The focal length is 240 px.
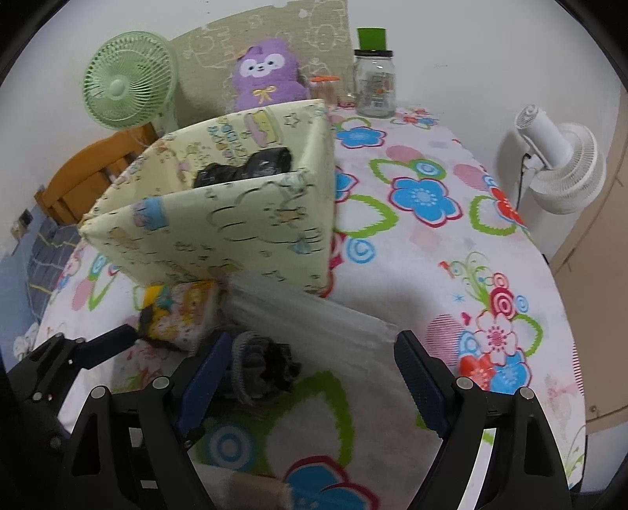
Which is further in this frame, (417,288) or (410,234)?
(410,234)

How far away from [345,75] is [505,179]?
594 mm

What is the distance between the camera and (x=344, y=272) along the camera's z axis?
18.6cm

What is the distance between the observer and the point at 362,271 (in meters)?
0.185

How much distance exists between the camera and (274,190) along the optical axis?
103 mm

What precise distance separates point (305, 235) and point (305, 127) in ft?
0.475

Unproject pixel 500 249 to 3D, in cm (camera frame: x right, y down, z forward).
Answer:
(17.7, -1.8, 17.7)

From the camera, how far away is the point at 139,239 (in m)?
0.132

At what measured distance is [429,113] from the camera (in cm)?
39.2

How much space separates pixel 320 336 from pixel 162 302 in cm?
12.6

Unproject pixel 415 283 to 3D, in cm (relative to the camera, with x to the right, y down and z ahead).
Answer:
(7.8, 1.1, 17.1)

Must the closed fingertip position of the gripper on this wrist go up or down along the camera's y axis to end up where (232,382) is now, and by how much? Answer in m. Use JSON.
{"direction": "down", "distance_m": 0.026}

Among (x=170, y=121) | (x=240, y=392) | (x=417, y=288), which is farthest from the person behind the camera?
(x=170, y=121)

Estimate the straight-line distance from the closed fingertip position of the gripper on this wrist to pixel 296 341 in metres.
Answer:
0.027

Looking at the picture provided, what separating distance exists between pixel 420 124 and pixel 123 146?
0.788m

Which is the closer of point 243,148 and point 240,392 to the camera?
point 240,392

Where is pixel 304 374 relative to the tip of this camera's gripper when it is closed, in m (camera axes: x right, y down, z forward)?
(-0.006, 0.031, 0.015)

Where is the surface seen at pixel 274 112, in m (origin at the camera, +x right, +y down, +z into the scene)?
(-0.037, -0.152, 0.197)

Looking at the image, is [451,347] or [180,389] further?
[451,347]

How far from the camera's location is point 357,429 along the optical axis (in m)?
0.119

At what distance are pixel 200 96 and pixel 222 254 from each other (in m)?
0.575

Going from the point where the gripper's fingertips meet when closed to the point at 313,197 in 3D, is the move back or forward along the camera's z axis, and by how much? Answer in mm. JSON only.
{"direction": "back", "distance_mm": 18}

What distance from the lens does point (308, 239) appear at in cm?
12.9

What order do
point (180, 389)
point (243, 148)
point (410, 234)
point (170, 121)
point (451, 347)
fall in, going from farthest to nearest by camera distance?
point (170, 121) → point (243, 148) → point (410, 234) → point (451, 347) → point (180, 389)

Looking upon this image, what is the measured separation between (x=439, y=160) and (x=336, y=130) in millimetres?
177

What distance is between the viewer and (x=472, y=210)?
210mm

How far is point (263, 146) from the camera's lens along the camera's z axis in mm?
225
